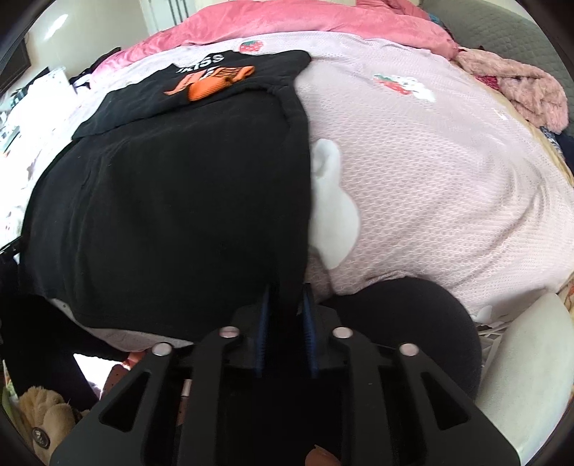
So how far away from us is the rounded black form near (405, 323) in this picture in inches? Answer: approx. 3.8 in
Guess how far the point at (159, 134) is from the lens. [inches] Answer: approx. 6.6 in
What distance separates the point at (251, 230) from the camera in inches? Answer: approx. 4.7 in
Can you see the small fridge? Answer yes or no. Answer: no
